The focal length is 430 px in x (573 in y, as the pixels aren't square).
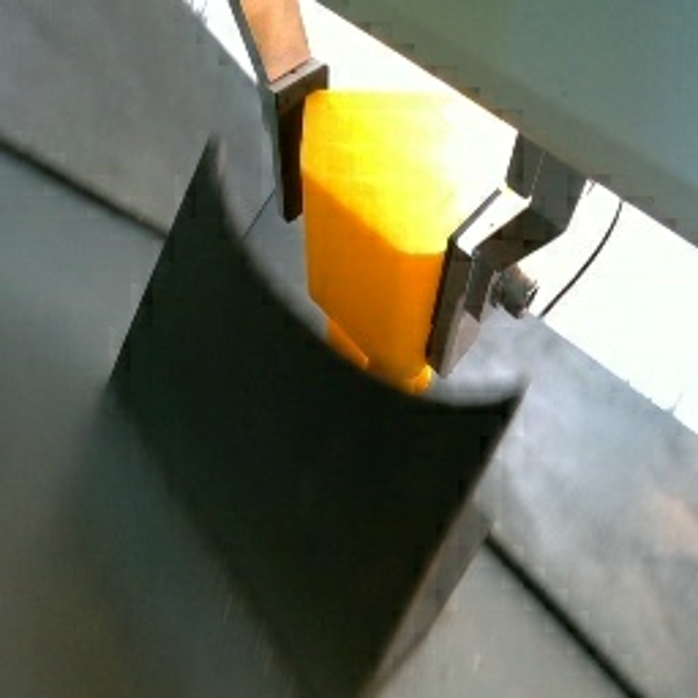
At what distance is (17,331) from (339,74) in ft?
2.316

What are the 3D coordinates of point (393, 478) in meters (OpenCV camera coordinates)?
(0.013, 0.022, 0.101)

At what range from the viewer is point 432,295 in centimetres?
11.3

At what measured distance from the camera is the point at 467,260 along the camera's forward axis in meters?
0.103

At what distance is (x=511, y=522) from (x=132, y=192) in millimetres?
354

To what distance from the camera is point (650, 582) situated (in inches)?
11.11

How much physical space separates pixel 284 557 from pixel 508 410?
0.207 feet

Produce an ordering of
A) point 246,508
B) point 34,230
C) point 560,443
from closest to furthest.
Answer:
point 246,508
point 34,230
point 560,443

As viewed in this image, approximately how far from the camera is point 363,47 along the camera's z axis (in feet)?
2.370

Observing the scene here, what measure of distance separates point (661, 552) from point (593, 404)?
0.100m

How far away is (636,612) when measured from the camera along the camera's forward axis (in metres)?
0.272

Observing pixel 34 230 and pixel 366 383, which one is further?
pixel 34 230

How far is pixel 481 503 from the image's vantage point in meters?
0.309

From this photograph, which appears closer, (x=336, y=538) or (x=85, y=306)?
(x=336, y=538)

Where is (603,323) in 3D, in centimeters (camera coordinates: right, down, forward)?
(30.3, -2.5, 48.7)

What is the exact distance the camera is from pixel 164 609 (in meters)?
0.096

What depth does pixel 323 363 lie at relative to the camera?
113 millimetres

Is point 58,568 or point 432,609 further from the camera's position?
point 432,609

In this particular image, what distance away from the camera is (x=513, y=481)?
0.320 m

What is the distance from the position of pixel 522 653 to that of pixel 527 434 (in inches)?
6.62

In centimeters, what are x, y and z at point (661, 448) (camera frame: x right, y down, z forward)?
(26.0, 5.9, 34.3)

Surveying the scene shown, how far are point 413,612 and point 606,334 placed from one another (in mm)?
486

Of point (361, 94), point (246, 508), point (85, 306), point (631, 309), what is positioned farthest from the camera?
point (631, 309)
